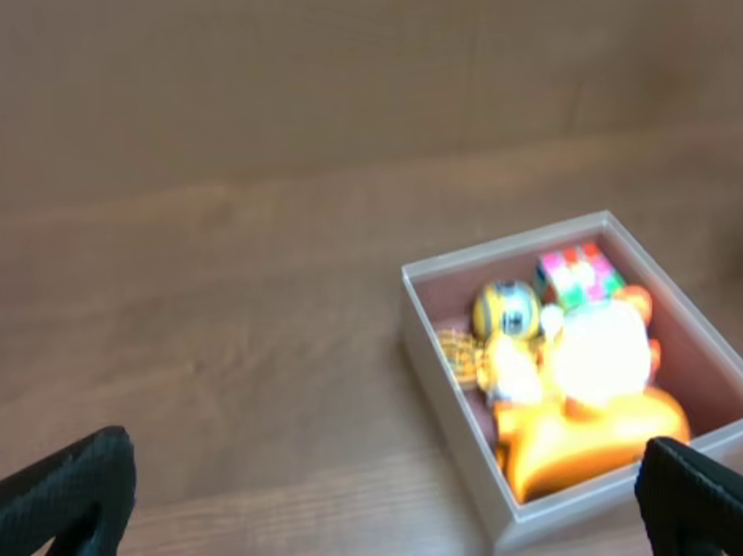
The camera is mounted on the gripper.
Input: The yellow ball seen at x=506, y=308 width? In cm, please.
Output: That'd be about 5.4 cm.
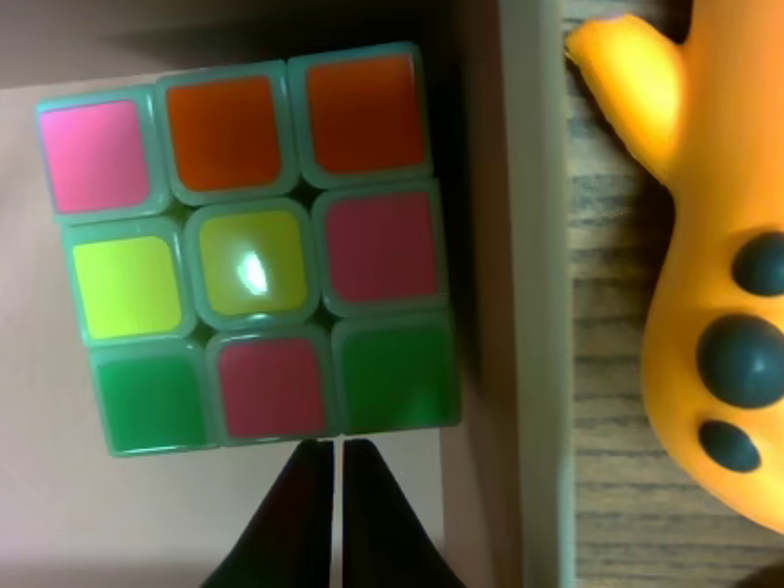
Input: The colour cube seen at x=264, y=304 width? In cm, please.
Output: That'd be about 5.4 cm.
